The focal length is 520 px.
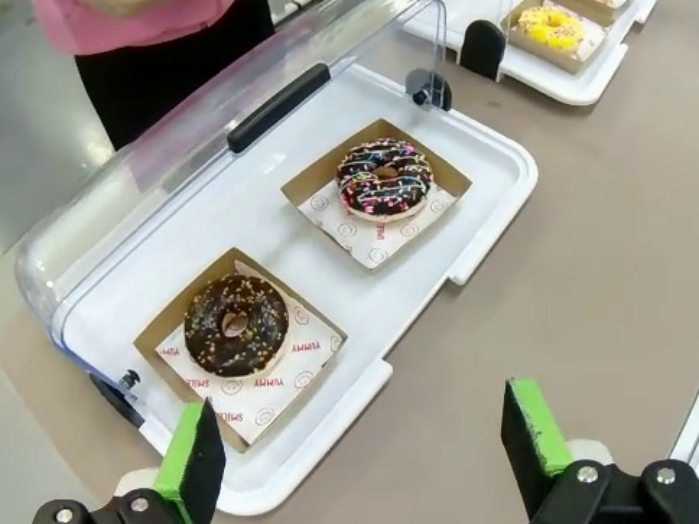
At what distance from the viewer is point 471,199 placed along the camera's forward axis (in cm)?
52.7

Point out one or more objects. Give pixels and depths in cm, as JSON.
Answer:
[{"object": "chocolate donut", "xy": [233, 324], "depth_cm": 44.3}]

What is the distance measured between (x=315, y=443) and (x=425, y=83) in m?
0.381

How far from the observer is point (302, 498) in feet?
1.297

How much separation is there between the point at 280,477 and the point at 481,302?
23.8 centimetres

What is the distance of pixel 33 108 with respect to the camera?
197.0cm

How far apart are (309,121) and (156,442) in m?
0.385

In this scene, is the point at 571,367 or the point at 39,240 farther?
the point at 571,367

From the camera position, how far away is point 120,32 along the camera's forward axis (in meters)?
0.649

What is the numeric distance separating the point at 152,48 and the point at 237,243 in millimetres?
433

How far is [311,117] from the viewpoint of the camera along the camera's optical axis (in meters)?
0.594

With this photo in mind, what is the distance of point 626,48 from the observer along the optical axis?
62.0 cm

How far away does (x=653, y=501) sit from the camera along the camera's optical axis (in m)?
0.083

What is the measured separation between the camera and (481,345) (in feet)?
1.493

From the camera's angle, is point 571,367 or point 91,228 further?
point 571,367

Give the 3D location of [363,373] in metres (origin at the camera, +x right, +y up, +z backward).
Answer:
(0.011, -0.093, -0.429)

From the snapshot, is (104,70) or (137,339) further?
(104,70)

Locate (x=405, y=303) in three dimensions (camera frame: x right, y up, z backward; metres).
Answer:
(0.051, -0.038, -0.473)
